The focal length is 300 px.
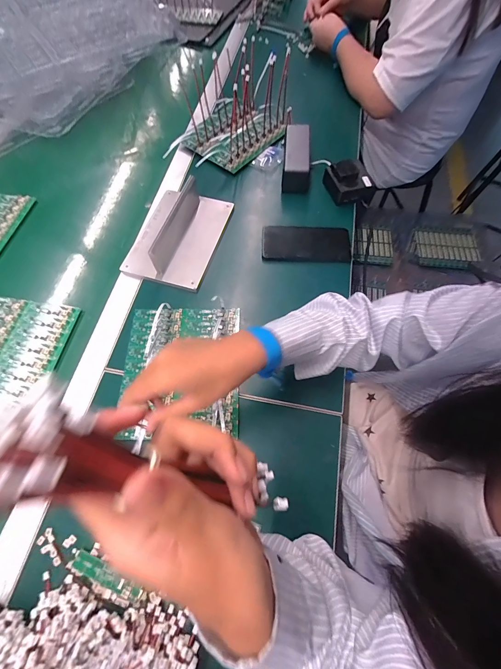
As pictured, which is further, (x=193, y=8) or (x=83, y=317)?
(x=193, y=8)

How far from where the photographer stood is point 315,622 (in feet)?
0.629

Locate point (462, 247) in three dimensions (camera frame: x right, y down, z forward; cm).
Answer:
(67.6, -27.8, 94.9)

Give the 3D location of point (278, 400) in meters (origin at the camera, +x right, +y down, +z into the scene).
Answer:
(0.039, 0.093, 0.419)

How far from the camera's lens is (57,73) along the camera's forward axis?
1.888 feet

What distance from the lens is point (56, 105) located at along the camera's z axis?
615mm

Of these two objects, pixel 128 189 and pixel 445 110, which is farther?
pixel 445 110

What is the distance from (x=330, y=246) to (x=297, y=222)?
78 millimetres

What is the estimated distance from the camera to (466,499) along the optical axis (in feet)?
0.869

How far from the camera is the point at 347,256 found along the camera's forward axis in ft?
1.658

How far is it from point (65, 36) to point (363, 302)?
2.859 ft

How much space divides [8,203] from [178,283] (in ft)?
1.271

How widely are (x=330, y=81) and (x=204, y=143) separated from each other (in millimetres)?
370

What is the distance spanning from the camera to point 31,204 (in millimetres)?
568

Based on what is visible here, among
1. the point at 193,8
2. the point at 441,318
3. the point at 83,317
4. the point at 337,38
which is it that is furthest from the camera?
the point at 193,8

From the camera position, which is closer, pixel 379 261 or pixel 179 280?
pixel 179 280

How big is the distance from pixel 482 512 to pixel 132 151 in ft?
3.193

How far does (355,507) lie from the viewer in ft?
1.231

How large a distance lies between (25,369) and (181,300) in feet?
0.812

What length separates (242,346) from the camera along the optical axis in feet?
0.940

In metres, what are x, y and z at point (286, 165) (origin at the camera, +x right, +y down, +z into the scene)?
(0.064, -0.303, 0.533)

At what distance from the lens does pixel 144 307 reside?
1.600 ft

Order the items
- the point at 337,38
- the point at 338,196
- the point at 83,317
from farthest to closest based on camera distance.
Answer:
1. the point at 337,38
2. the point at 338,196
3. the point at 83,317
